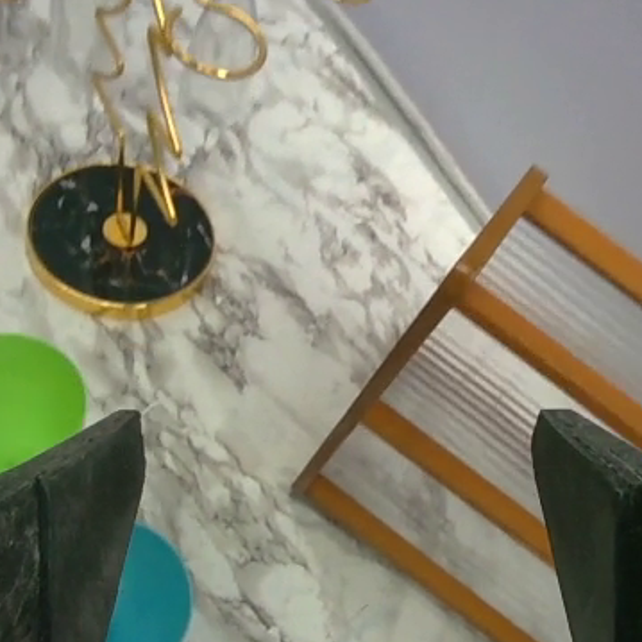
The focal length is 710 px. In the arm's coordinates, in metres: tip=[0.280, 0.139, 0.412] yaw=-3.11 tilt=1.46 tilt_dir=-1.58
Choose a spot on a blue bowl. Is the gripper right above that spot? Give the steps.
Blue bowl: pixel (151, 617)
Going straight down, the gripper lands at: (181, 630)
Error right in the picture ≈ -0.014 m
Error up in the picture ≈ 0.007 m
Picture right, in the arm's axes = (cos(yaw), sin(yaw)) = (cos(-3.11), sin(-3.11)) = (-1.000, -0.032)
Picture up, in the arm's axes = (-sin(yaw), cos(yaw)) = (0.032, -1.000)
Move = error right × picture right + error up × picture up = -0.014 × (-1.000, -0.032) + 0.007 × (0.032, -1.000) = (0.014, -0.007) m
Goal = tip + move = (0.280, 0.139) + (0.014, -0.007) = (0.294, 0.132) m
Length of the move = √(0.014² + (-0.007)²) = 0.016 m
Lined up (within 0.02 m)? 0.016 < 0.02, so yes
